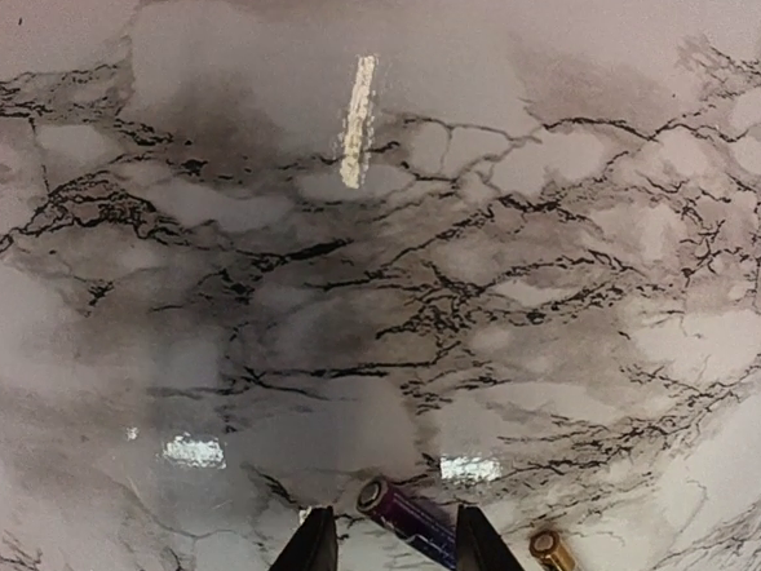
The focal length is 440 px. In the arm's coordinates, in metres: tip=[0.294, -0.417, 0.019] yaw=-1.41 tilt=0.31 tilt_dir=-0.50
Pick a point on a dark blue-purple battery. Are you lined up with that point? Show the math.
Dark blue-purple battery: at (381, 501)
Spot straight below the gripper: (390, 510)
Error right in the picture ≈ -0.003 m
Error up in the picture ≈ 0.002 m
Picture right, in the arm's axes = (cos(yaw), sin(yaw)) = (cos(-1.41), sin(-1.41)) = (0.160, -0.987)
Picture up, in the arm's axes = (-sin(yaw), cos(yaw)) = (0.987, 0.160)
Move = error right × picture right + error up × picture up = -0.003 × (0.160, -0.987) + 0.002 × (0.987, 0.160) = (0.001, 0.003) m
Goal = tip + move = (0.294, -0.417) + (0.001, 0.003) = (0.295, -0.414) m
Length of the move = √(0.001² + 0.003²) = 0.003 m
Lined up (within 0.02 m)? 0.003 < 0.02, so yes
